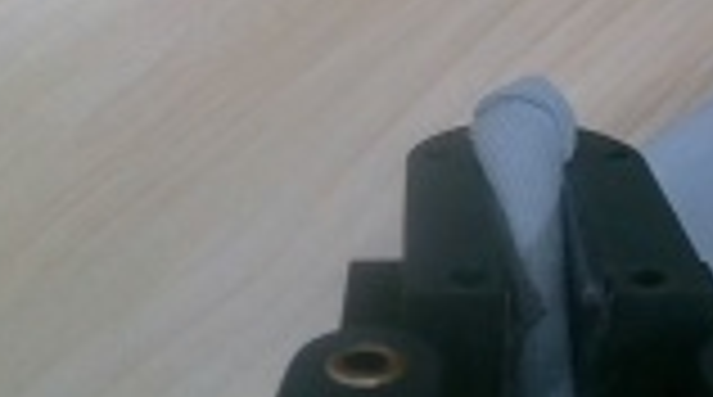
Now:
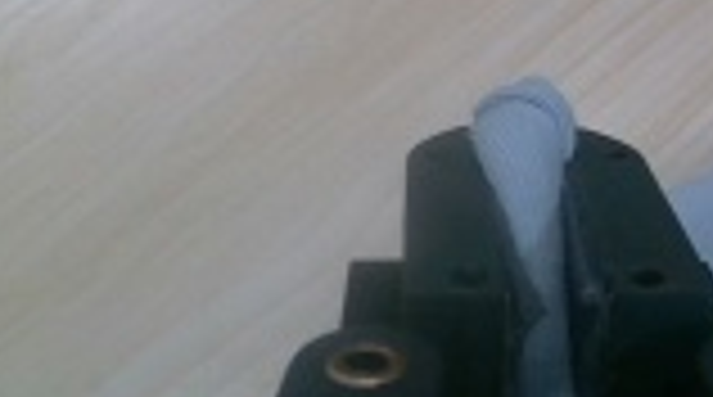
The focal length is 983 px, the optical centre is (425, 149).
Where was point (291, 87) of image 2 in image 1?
[218, 69]
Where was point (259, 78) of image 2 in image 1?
[182, 60]
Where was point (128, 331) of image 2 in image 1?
[30, 352]
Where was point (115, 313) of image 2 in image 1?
[15, 331]
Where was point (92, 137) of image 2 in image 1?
out of view
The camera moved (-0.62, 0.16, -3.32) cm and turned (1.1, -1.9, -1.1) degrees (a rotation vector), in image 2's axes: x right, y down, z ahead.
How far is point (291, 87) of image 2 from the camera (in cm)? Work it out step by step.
In image 1: (218, 69)
Lens distortion: small
Without the rotation = (218, 69) rotated by (-1.1, 1.9, 1.1) degrees = (253, 85)
Parallax in x = 253 - 291 = -38 px
Pixels from centre = 253 - 425 = -172 px
Depth = (focal length * move right - pixels from centre * move ahead) / parallax = (983 * (-0.62) - (-172) * (-3.32)) / (-38) = (-609.46 - 571.04) / (-38) = -1180.5 / (-38) = 31.1 cm
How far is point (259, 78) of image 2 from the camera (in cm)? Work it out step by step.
In image 1: (182, 60)
Lens distortion: small
Without the rotation = (182, 60) rotated by (-1.1, 1.9, 1.1) degrees = (218, 75)
Parallax in x = 218 - 259 = -41 px
Pixels from centre = 218 - 425 = -207 px
Depth = (focal length * move right - pixels from centre * move ahead) / parallax = (983 * (-0.62) - (-207) * (-3.32)) / (-41) = (-609.46 - 687.24) / (-41) = -1296.7 / (-41) = 31.6 cm
